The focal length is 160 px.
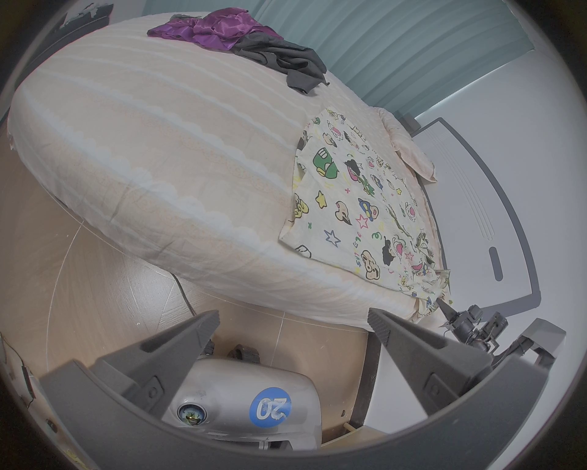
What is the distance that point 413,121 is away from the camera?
3.538 ft

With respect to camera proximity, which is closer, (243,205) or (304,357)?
(243,205)

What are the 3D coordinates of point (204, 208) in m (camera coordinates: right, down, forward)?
(-0.080, -0.024, 0.129)

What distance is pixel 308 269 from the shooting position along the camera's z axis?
17.3 centimetres

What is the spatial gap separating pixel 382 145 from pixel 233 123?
25.76 inches

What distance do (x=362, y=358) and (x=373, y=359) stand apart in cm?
6.5

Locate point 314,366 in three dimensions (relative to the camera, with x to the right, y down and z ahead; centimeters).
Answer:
(9.0, 56.3, 55.2)

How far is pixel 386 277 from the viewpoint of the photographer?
228mm

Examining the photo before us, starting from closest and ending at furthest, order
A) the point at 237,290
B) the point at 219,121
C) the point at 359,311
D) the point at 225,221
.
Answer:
the point at 225,221 → the point at 219,121 → the point at 237,290 → the point at 359,311

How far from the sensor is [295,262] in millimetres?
166

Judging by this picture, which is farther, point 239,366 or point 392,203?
point 392,203

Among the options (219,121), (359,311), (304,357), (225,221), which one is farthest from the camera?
(304,357)

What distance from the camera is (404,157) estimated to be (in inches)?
28.88

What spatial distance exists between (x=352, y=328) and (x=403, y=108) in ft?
6.52

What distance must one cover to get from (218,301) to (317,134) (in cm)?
54.3

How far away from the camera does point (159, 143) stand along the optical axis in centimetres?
11.2

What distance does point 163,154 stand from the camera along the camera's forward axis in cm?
11.3

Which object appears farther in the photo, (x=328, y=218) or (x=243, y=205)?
(x=328, y=218)

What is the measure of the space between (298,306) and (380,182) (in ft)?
1.21

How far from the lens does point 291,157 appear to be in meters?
0.21

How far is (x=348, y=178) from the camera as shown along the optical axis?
0.842ft

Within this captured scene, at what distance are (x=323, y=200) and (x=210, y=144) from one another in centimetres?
14.8

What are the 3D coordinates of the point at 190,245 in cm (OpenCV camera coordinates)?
(-10.1, 1.0, 13.7)
